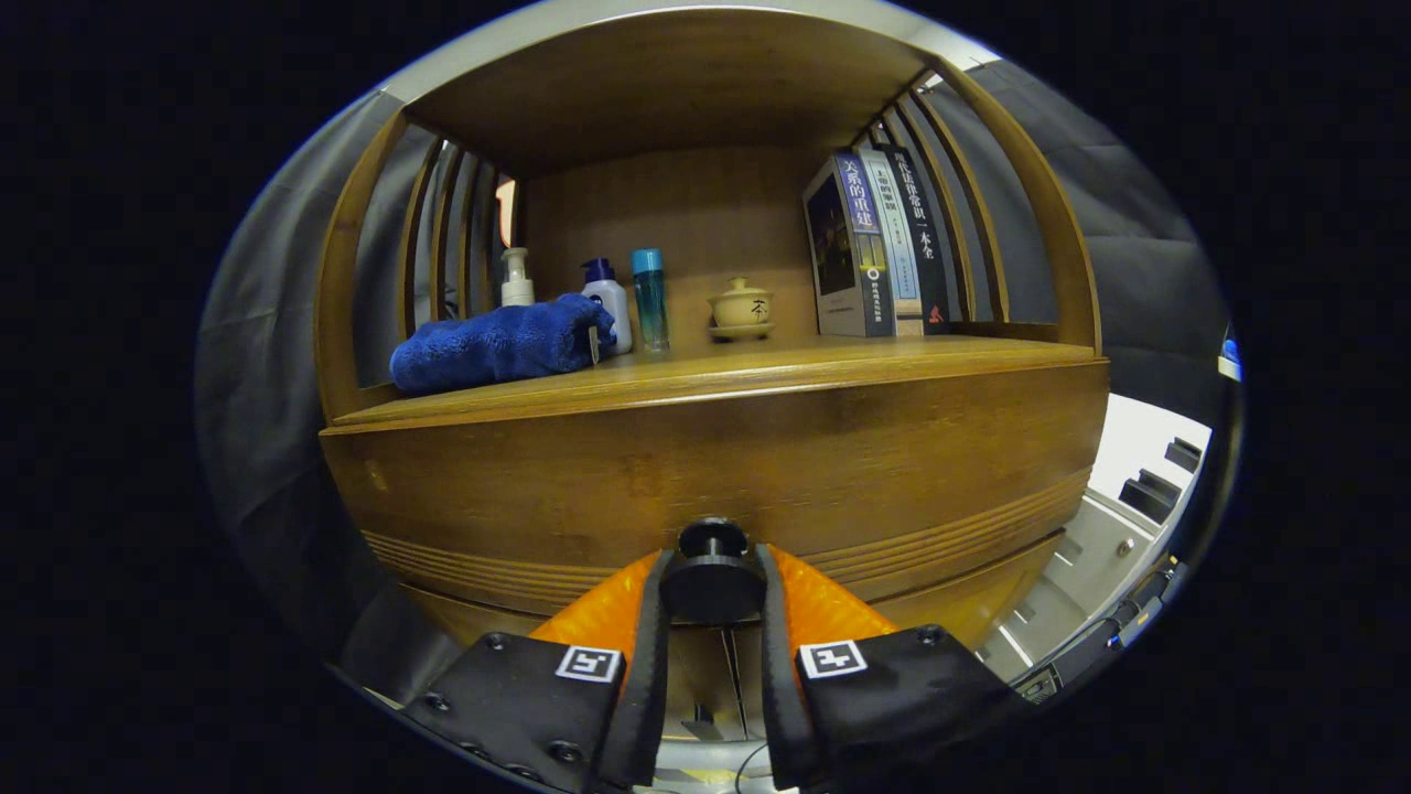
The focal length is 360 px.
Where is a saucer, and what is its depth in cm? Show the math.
Position in the image: (736, 332)
Edges: (711, 334), (772, 329)
Size in pixels = √((772 - 711)² + (334 - 329)²) = 61 px
Real size ≈ 6.8 cm
Distance from the camera = focal length · real size / size in pixels = 360 · 6.8 / 61 = 40.1 cm
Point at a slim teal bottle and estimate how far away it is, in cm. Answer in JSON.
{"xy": [648, 279], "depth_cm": 37.2}
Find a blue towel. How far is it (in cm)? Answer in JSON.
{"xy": [516, 343], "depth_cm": 19.9}
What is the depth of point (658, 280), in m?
0.377
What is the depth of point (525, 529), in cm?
15.3
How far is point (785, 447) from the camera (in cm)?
14.6
